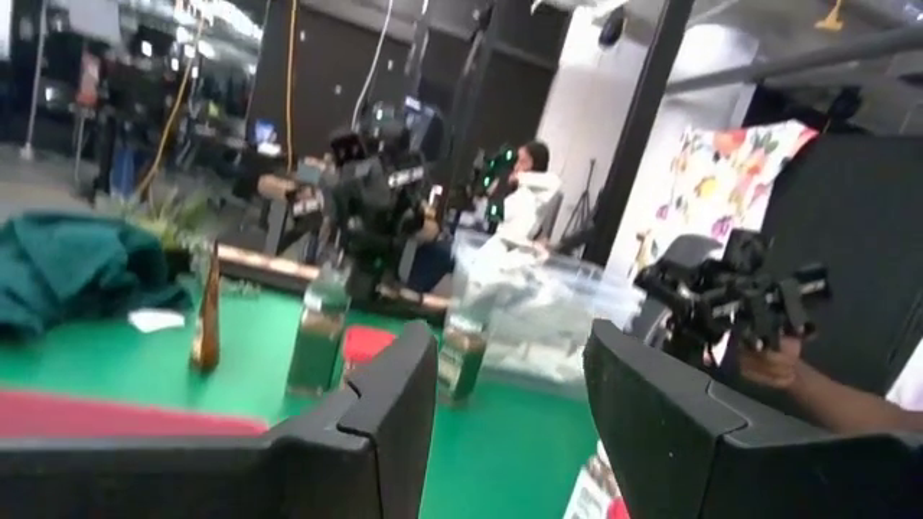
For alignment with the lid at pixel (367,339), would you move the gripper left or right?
left
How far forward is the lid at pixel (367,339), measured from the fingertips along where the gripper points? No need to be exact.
31 centimeters
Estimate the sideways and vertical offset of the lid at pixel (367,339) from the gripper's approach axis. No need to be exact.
left 11 centimeters / down 17 centimeters
